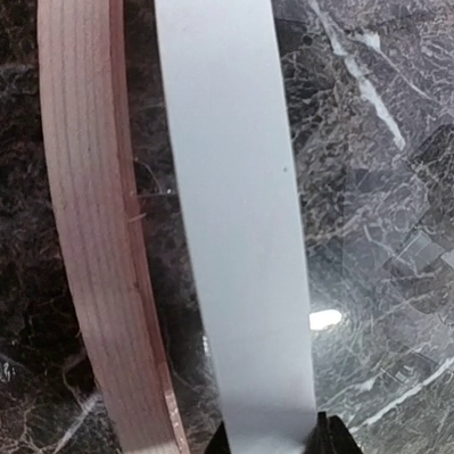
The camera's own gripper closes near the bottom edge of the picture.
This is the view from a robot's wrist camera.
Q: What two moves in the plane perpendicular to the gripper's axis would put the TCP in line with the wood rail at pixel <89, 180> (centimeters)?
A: To line the gripper up with the wood rail at pixel <89, 180> in its own frame, it should move 5 centimeters left and 6 centimeters up.
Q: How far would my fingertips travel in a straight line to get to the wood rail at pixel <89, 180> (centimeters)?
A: The fingertips are 8 centimeters from the wood rail at pixel <89, 180>.
